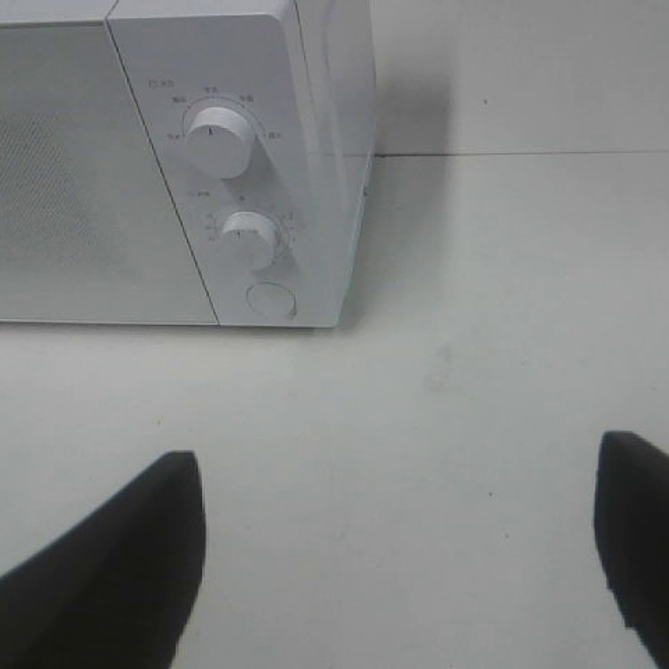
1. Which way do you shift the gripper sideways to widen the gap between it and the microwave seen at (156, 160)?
right
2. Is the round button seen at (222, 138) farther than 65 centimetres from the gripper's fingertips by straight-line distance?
nope
